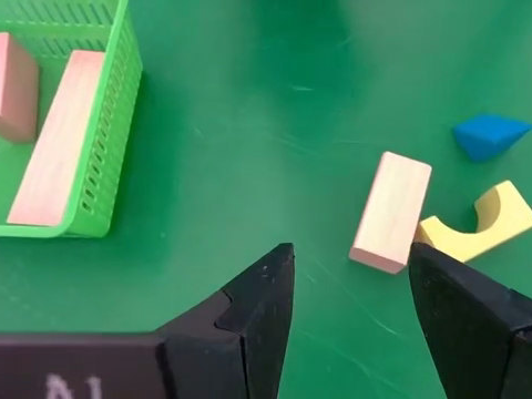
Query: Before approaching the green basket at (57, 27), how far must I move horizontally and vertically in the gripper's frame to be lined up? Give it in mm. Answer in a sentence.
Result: Aligning the claw with the green basket at (57, 27) in the gripper's own frame takes 177 millimetres left and 83 millimetres up.
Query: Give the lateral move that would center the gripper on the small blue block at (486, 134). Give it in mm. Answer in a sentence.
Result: Relative to the jaws, the side-to-side position of the small blue block at (486, 134) is 97 millimetres right.
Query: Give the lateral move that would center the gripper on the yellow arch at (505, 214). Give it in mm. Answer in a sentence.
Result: Relative to the jaws, the side-to-side position of the yellow arch at (505, 214) is 94 millimetres right.
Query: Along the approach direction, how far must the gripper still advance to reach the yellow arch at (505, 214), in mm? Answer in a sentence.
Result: Measured along the approach axis, the fingertips are short of the yellow arch at (505, 214) by 88 millimetres.
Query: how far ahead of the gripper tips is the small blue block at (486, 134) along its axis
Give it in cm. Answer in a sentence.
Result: Along the tool axis, the small blue block at (486, 134) sits beyond the tool tip by 13.3 centimetres.
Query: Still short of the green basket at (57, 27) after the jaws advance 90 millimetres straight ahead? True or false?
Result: True.
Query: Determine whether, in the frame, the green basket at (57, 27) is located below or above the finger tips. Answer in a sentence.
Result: In the frame, the green basket at (57, 27) is above the finger tips.
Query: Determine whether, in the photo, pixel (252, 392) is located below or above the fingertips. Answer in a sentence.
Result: In the photo, pixel (252, 392) is below the fingertips.
